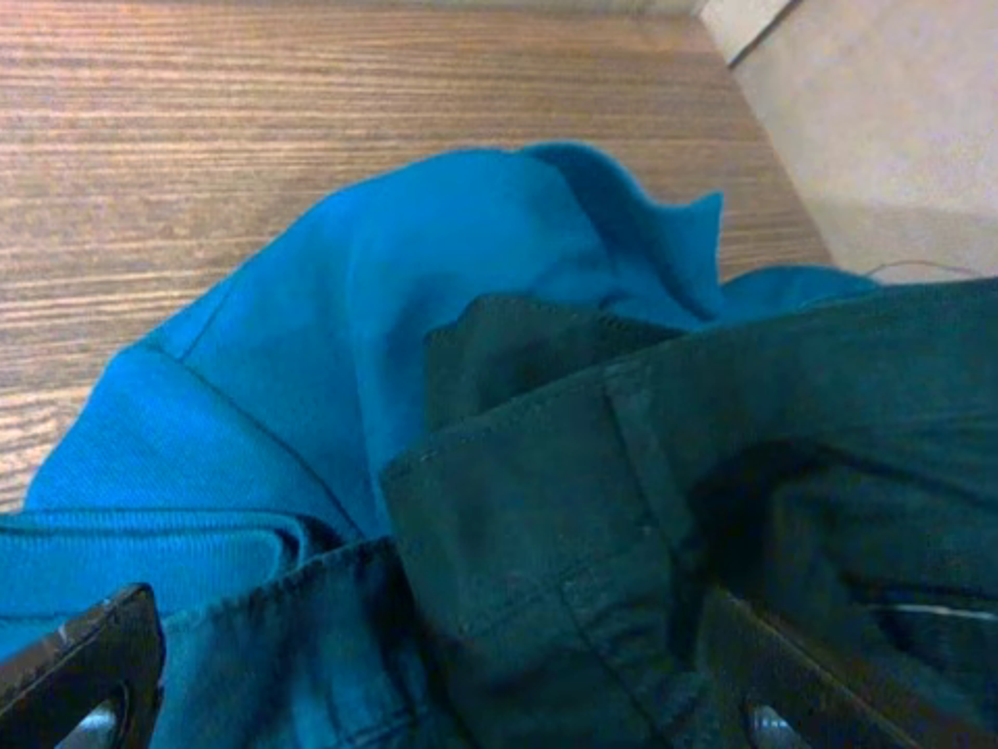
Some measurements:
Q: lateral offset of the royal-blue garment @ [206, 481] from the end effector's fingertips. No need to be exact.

Compared with the fingertips, the royal-blue garment @ [206, 481] sits off to the side by 2 inches left.

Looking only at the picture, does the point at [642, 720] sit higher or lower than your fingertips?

In the picture, the point at [642, 720] appears lower than the fingertips.

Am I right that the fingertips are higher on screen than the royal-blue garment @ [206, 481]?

No.

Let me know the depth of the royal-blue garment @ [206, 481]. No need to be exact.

From where the picture was taken, the royal-blue garment @ [206, 481] is about 6 inches away.

